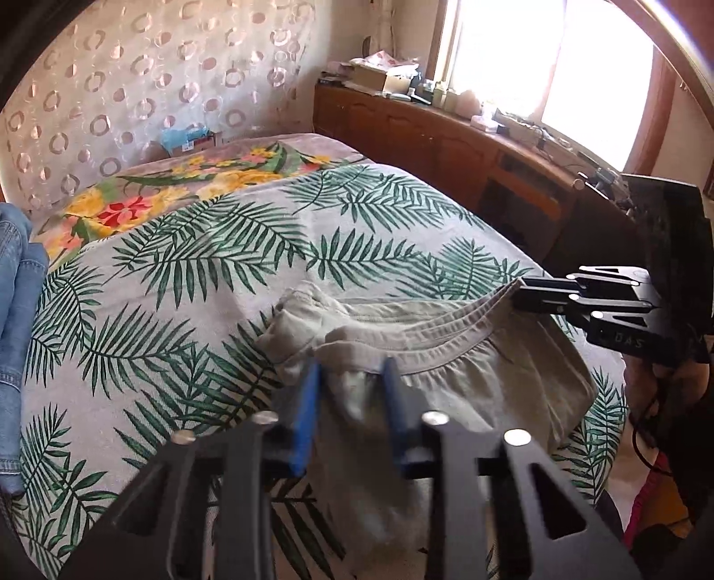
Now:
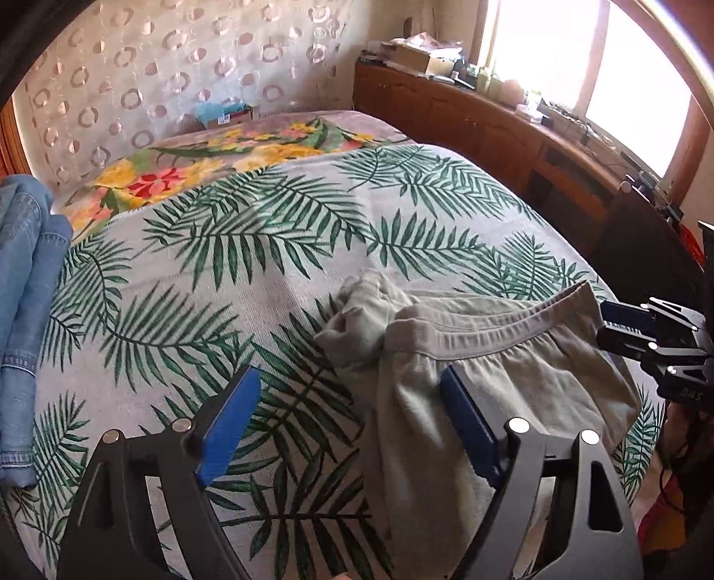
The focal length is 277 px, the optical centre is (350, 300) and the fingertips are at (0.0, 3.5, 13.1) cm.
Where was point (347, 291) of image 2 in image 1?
[283, 301]
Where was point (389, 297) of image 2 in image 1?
[322, 305]
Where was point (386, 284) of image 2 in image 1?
[319, 294]
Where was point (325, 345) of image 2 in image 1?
[263, 346]
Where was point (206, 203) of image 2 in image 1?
[167, 231]
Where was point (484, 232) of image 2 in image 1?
[421, 241]
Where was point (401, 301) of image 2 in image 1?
[335, 308]
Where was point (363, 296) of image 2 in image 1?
[295, 303]
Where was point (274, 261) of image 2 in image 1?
[225, 280]
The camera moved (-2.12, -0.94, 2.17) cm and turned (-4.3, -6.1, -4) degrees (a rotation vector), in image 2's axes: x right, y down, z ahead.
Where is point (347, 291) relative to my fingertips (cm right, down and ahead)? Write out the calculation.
Same point in image 1: (283, 301)
Lens distortion: small
Corrected for the turn = (283, 301) rotated by (4.3, 6.1, 4) degrees = (314, 277)
Parallax in x = 314 - 347 = -33 px
Pixels from centre = 314 - 350 = -36 px
Depth = (focal length * move right - pixels from centre * move ahead) / parallax = (277 * (-2.12) - (-36) * 2.17) / (-33) = (-587.24 - (-78.12)) / (-33) = -509.12 / (-33) = 15.4 cm
Right of the camera = (x - centre x) * depth / focal length = (347 - 350) * 15.4 / 277 = -0.2 cm
Down from the camera = (y - centre y) * depth / focal length = (291 - 300) * 15.4 / 277 = -0.5 cm
Offset = (right, down, depth) - fingertips = (-0.2, -0.5, 15.4) - (0.0, 3.5, 13.1) = (-0.2, -4.0, 2.3) cm
Is that point where the fingertips would close? no
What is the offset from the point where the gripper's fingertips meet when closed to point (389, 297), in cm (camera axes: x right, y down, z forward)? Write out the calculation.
Same point in image 1: (322, 305)
Lens distortion: small
Corrected for the turn = (322, 305) rotated by (4.3, 6.1, 4) degrees = (352, 283)
Parallax in x = 352 - 389 = -37 px
Pixels from centre = 352 - 350 = 2 px
Depth = (focal length * move right - pixels from centre * move ahead) / parallax = (277 * (-2.12) - 2 * 2.17) / (-37) = (-587.24 - 4.34) / (-37) = -591.58 / (-37) = 16.0 cm
Right of the camera = (x - centre x) * depth / focal length = (389 - 350) * 16.0 / 277 = 2.3 cm
Down from the camera = (y - centre y) * depth / focal length = (297 - 300) * 16.0 / 277 = -0.2 cm
Offset = (right, down, depth) - fingertips = (2.3, -0.2, 16.0) - (0.0, 3.5, 13.1) = (2.3, -3.7, 2.9) cm
Is that point where the fingertips would close? no
